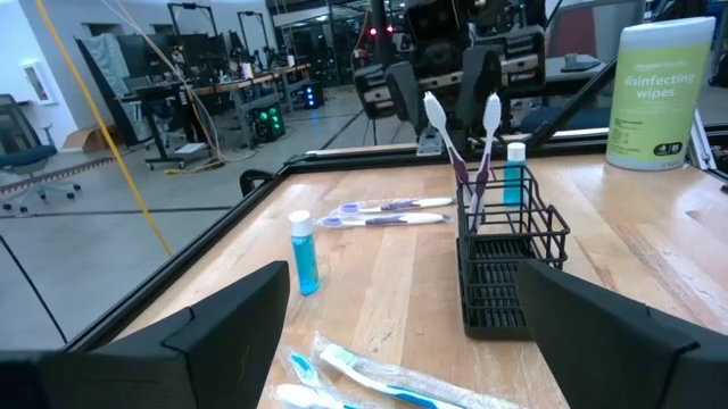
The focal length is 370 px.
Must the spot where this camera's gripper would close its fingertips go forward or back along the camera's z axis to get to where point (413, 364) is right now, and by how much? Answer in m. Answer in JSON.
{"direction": "forward", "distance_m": 0.196}

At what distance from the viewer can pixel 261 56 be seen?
502.3cm

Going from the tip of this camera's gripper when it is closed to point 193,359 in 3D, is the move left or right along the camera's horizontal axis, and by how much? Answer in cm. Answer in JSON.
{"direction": "left", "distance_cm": 3.8}

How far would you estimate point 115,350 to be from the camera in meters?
0.057

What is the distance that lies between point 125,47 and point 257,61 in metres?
1.620

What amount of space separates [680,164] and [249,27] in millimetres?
5330

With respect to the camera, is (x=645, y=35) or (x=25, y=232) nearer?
(x=645, y=35)

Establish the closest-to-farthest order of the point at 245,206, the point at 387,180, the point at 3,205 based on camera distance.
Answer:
1. the point at 245,206
2. the point at 387,180
3. the point at 3,205

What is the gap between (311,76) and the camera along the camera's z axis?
5.293 m

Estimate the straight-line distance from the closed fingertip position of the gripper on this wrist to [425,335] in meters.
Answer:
0.247

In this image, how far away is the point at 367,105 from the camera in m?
0.398

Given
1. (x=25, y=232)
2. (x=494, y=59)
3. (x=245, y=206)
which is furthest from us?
(x=25, y=232)

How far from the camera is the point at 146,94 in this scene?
389.2 cm

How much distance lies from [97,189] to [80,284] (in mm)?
2335

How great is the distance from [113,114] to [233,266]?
18.935ft

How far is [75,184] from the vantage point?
13.628ft

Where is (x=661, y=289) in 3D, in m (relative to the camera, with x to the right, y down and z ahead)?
(0.274, 0.075, 0.338)

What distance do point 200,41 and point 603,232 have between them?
4869 millimetres

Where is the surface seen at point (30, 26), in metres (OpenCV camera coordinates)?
(-4.422, -2.385, 4.797)

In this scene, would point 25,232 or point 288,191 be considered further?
point 25,232

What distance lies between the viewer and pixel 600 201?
511mm

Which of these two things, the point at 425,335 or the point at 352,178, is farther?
the point at 352,178

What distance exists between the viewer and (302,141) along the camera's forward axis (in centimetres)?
452.3

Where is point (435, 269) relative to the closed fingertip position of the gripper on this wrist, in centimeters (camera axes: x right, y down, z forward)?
(6.7, 5.1, 31.1)

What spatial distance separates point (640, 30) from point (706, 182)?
0.778 ft

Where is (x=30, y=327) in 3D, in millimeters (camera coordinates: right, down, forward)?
(-1709, 607, 1849)

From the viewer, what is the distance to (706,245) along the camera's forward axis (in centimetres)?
38.8
